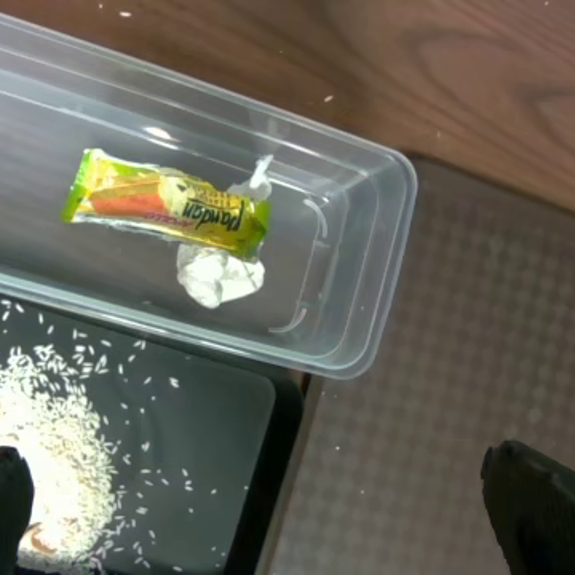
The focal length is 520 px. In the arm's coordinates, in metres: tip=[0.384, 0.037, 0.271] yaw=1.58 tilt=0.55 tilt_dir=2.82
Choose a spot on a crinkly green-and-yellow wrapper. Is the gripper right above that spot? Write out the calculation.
Crinkly green-and-yellow wrapper: at (133, 197)
Going straight down, the gripper lands at: (171, 360)
Error right in the image ≈ -0.029 m
Error up in the image ≈ 0.107 m
Image right, in the arm's axes = (cos(yaw), sin(yaw)) = (cos(1.58), sin(1.58)) = (-0.009, 1.000)
Image up, in the arm's axes = (-sin(yaw), cos(yaw)) = (-1.000, -0.009)
Move = error right × image right + error up × image up = -0.029 × (-0.009, 1.000) + 0.107 × (-1.000, -0.009) = (-0.107, -0.030) m
Goal = tip + move = (0.384, 0.037) + (-0.107, -0.030) = (0.277, 0.007) m
Distance to move = √((-0.107)² + (-0.030)²) = 0.111 m
Lined up (within 0.02 m)? 0.111 ≥ 0.02, so no
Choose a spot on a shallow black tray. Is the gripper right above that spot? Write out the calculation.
Shallow black tray: at (240, 400)
Going straight down, the gripper lands at: (171, 360)
Error right in the image ≈ 0.050 m
Error up in the image ≈ -0.028 m
Image right, in the arm's axes = (cos(yaw), sin(yaw)) = (cos(1.58), sin(1.58)) = (-0.009, 1.000)
Image up, in the arm's axes = (-sin(yaw), cos(yaw)) = (-1.000, -0.009)
Move = error right × image right + error up × image up = 0.050 × (-0.009, 1.000) + (-0.028) × (-1.000, -0.009) = (0.028, 0.050) m
Goal = tip + move = (0.384, 0.037) + (0.028, 0.050) = (0.412, 0.087) m
Distance to move = √(0.028² + 0.050²) = 0.057 m
Lined up (within 0.02 m)? 0.057 ≥ 0.02, so no
